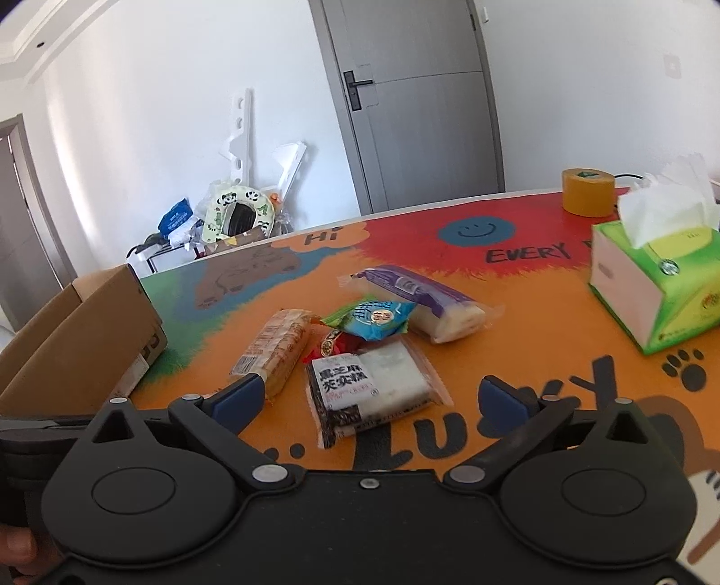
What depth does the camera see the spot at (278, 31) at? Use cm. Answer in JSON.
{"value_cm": 135.8}
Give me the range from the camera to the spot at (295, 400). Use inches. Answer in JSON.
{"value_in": 8.8}
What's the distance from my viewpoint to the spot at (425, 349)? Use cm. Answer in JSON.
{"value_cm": 24.0}
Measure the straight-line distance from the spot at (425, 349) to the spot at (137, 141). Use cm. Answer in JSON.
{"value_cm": 233.8}
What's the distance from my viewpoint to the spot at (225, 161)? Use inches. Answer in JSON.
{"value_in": 69.1}
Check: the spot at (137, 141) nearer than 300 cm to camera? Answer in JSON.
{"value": true}
